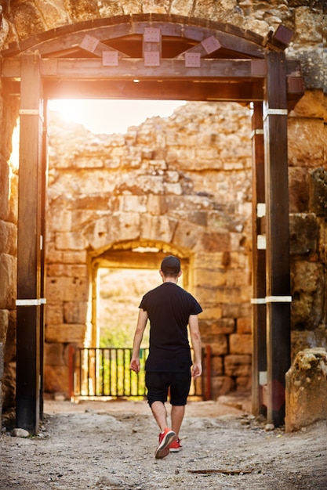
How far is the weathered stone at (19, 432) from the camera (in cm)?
532.6
